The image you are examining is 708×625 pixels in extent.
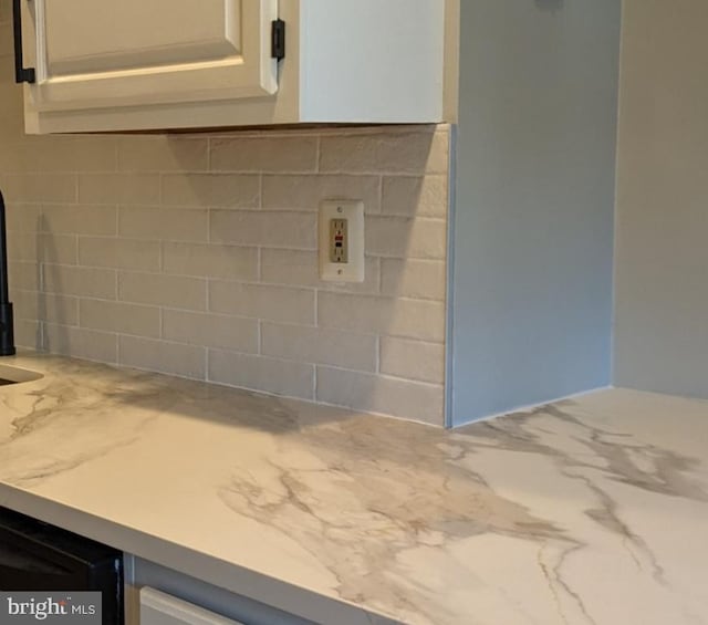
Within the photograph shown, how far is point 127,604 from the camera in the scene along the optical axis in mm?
1076

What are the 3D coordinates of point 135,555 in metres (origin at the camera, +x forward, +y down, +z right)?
(1.04, 0.26, -0.24)

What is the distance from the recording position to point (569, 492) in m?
1.10

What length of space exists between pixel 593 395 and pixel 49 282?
1166mm

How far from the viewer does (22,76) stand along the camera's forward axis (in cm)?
150

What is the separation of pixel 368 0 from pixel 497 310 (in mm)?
496

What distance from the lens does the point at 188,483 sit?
1144 mm

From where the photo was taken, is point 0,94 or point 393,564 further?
point 0,94

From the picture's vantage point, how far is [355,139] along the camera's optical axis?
1.46m

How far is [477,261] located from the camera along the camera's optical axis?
141 centimetres

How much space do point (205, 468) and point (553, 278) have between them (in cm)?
66

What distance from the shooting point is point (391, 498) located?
3.55ft

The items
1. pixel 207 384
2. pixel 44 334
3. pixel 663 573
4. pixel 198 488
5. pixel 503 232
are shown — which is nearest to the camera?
pixel 663 573

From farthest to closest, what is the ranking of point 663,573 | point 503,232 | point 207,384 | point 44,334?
point 44,334
point 207,384
point 503,232
point 663,573

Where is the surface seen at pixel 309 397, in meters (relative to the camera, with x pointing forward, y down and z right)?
(1.58, 0.14, -0.07)

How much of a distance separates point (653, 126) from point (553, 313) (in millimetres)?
348

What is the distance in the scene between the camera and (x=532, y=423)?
4.69ft

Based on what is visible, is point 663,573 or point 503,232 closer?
point 663,573

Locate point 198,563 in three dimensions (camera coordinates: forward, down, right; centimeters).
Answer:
(95, 25, -15)

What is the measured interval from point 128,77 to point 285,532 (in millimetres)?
704

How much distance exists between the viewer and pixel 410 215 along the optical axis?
1404mm

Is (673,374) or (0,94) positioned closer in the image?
(673,374)

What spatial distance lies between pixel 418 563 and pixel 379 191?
69 cm
